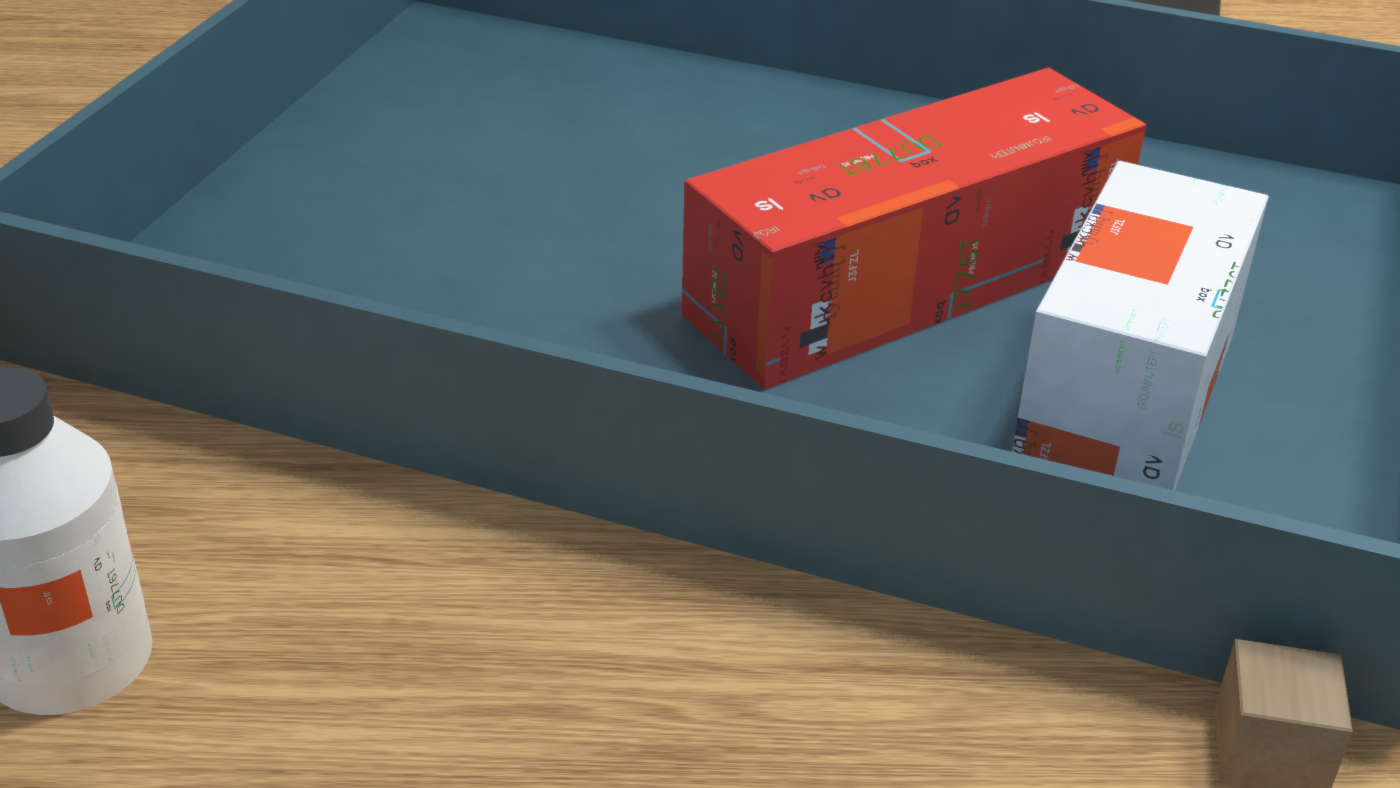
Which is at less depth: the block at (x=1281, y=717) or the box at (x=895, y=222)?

The nearer one is the block.

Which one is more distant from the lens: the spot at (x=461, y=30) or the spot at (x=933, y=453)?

The farther one is the spot at (x=461, y=30).

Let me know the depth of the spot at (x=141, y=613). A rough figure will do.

Depth: 61 cm.

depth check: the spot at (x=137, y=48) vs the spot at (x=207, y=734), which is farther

It's the spot at (x=137, y=48).

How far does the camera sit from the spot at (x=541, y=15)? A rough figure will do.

It's roughly 103 cm from the lens.

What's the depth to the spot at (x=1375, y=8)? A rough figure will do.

It's 108 cm away.

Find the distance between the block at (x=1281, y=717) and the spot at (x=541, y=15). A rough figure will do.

Approximately 64 cm.

